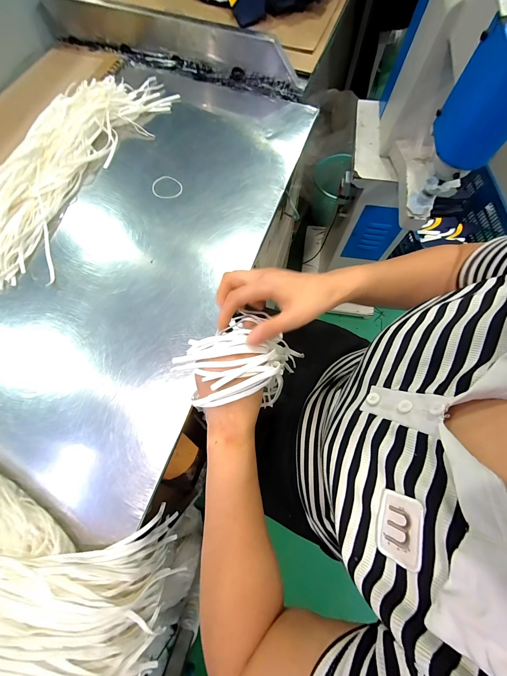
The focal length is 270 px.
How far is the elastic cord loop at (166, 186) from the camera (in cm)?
52.3
